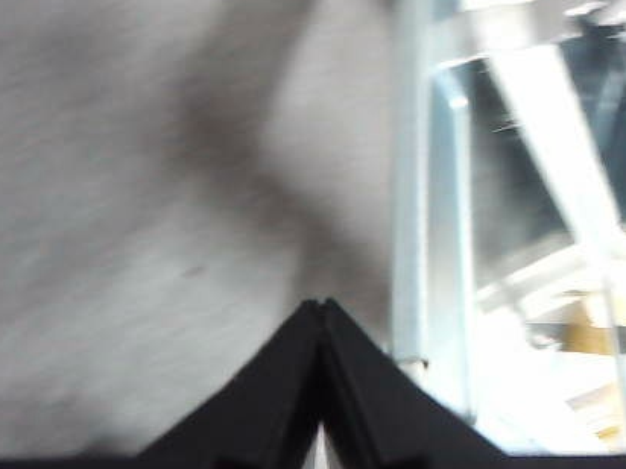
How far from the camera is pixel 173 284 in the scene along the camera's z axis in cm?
19.7

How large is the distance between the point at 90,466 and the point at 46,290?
0.116m

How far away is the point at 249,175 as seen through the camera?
8.55 inches

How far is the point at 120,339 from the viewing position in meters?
0.185

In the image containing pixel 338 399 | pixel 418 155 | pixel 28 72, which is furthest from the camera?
pixel 418 155

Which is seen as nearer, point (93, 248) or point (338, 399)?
point (338, 399)

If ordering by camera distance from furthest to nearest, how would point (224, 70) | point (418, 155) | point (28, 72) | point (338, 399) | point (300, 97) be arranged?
point (300, 97) > point (224, 70) > point (418, 155) > point (28, 72) > point (338, 399)

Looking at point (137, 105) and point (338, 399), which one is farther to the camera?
point (137, 105)

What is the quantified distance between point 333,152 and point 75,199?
0.351ft

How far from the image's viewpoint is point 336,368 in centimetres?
10.3

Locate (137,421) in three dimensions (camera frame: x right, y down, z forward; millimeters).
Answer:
(-48, 50, 193)

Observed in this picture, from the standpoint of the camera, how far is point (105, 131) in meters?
0.172

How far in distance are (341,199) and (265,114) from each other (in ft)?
0.174

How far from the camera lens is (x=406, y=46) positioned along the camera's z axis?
0.596ft

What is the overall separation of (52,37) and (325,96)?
0.352ft

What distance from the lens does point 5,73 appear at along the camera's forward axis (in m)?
0.149

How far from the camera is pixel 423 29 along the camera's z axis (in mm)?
186

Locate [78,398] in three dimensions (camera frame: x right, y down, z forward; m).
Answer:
(-0.058, 0.041, 0.177)

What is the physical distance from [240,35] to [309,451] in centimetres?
13.4

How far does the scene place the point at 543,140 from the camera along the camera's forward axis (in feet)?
0.965

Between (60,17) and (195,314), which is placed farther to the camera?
(195,314)

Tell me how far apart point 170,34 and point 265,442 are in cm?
13.1

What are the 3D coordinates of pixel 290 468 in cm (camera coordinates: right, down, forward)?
(-0.3, 3.1, 9.5)
